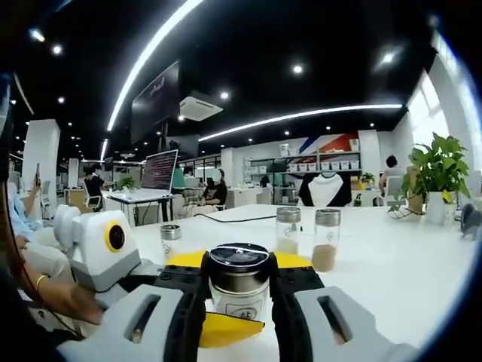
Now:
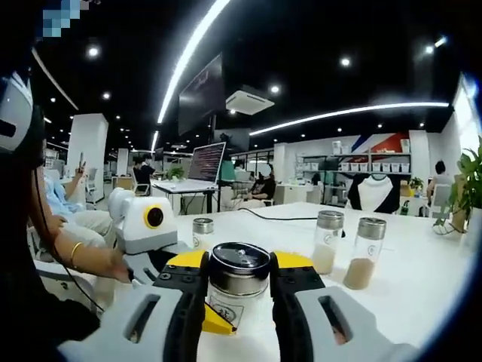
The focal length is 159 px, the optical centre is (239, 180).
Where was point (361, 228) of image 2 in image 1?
[318, 218]
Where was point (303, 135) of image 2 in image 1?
[250, 139]
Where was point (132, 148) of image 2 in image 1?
[83, 157]
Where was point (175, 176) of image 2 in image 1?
[125, 187]
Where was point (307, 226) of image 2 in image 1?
[264, 225]
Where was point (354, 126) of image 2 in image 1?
[301, 129]
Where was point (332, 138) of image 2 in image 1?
[279, 141]
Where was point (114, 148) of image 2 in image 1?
[65, 158]
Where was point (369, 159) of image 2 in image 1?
[317, 159]
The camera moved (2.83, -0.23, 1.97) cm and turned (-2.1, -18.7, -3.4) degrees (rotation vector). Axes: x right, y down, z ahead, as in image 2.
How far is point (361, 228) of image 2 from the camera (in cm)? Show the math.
Match in image 1: (318, 218)
Lens distortion: too large to triangulate
Depth ≈ 19.1 cm
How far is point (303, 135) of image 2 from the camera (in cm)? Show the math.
Match in image 1: (250, 139)
Lens distortion: too large to triangulate
Depth ≈ 528.8 cm
